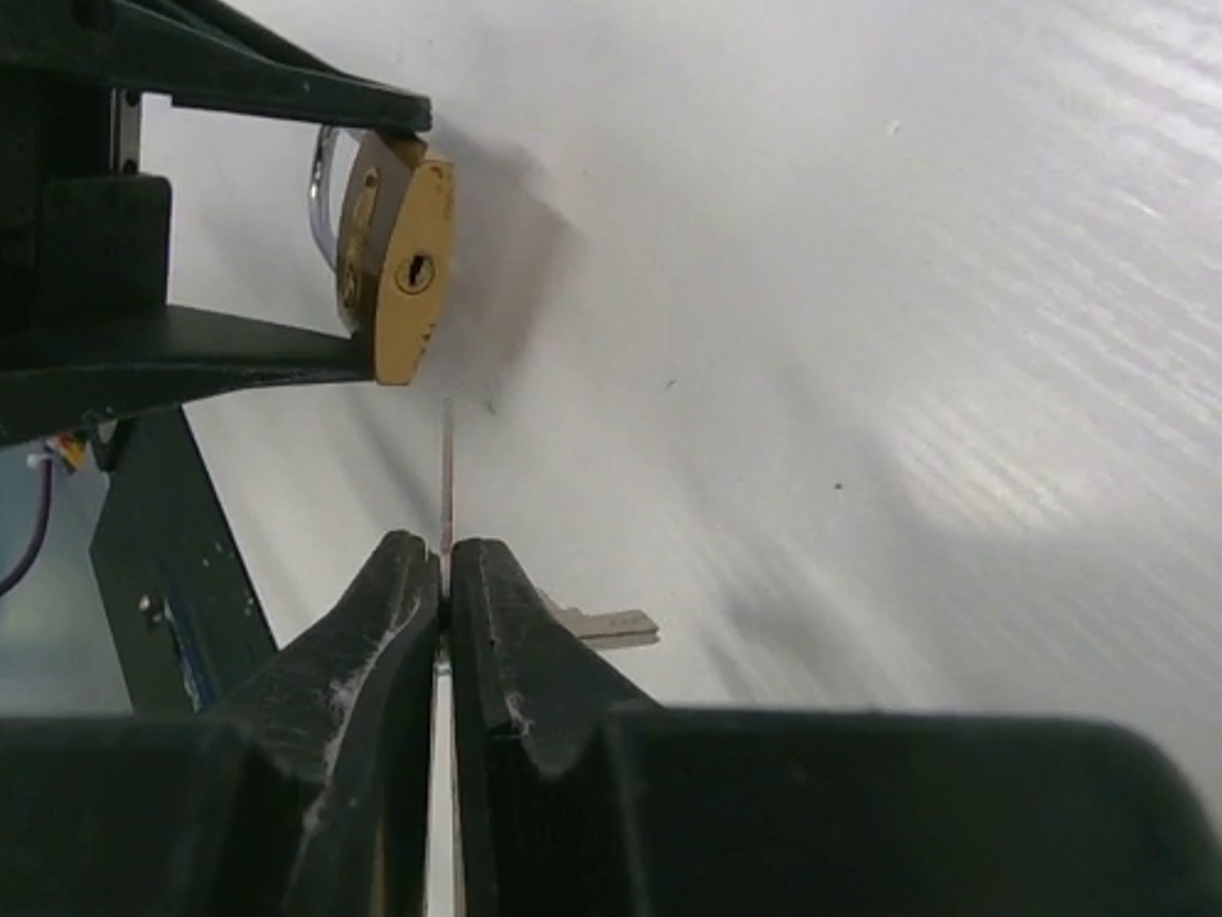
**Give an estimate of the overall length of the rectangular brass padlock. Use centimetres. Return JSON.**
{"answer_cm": 5.9}

